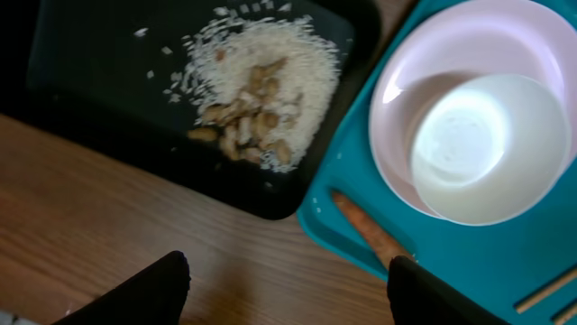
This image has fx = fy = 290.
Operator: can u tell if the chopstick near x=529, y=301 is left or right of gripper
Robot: right
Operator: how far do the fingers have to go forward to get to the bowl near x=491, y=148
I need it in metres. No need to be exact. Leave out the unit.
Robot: 0.18
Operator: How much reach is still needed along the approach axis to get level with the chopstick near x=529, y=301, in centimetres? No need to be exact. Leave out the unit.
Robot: 15
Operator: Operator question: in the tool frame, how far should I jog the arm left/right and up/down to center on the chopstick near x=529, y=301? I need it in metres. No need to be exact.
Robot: right 0.26, then down 0.20
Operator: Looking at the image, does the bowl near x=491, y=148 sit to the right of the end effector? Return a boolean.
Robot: true
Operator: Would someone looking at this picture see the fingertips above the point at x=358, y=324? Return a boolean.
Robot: true
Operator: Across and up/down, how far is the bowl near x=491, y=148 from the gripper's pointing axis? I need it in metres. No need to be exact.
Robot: right 0.19, then down 0.03
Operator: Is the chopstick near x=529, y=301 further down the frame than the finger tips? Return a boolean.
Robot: true
